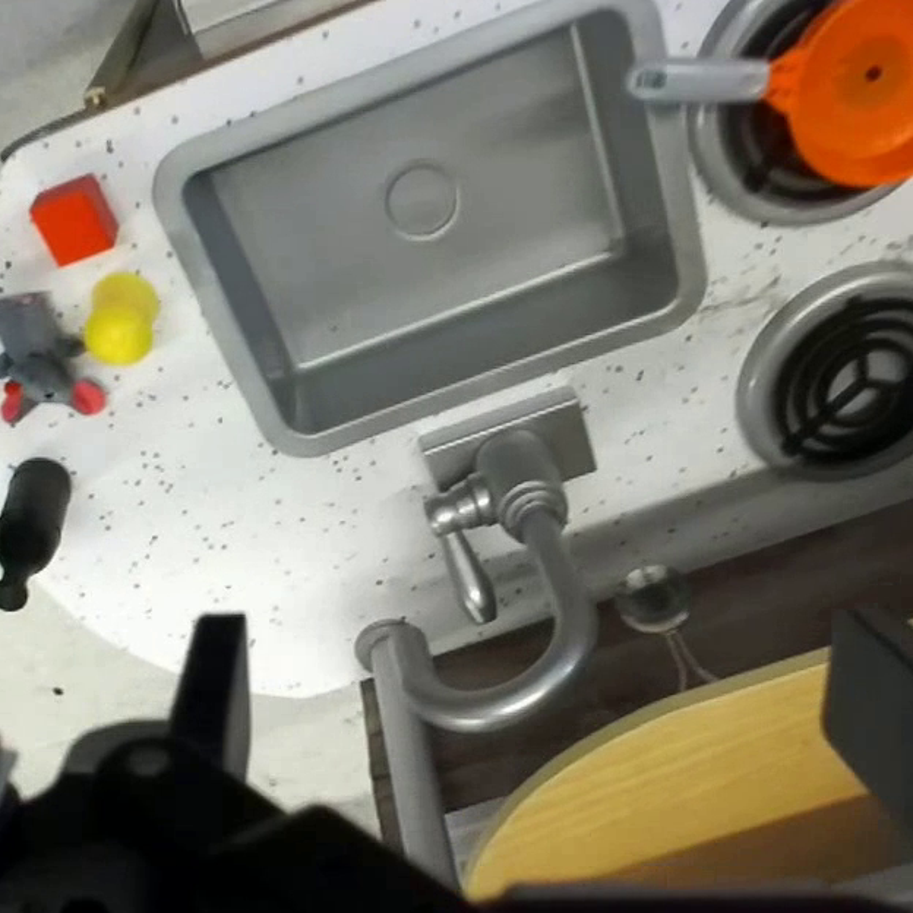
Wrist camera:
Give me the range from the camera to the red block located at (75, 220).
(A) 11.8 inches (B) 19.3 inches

B

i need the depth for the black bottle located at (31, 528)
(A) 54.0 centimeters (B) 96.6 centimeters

A

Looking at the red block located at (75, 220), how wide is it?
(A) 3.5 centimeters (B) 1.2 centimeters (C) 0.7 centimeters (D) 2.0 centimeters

A

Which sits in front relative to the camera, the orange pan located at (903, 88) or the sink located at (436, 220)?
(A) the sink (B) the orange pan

B

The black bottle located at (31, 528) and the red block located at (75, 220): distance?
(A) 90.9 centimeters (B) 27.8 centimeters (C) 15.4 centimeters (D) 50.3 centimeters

C

